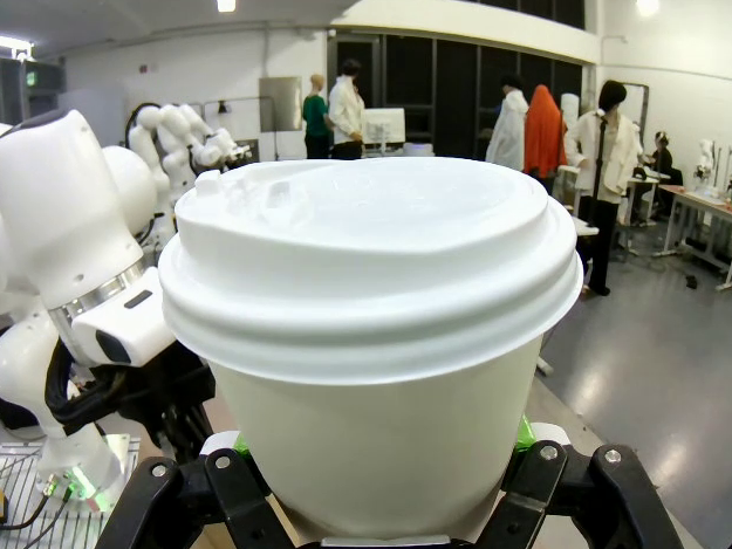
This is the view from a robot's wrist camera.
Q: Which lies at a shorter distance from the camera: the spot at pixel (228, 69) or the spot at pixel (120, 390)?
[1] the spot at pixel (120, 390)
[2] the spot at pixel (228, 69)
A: 1
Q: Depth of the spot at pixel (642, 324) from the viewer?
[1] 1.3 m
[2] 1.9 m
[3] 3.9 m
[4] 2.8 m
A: 4
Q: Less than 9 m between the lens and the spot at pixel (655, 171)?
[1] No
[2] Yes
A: 2
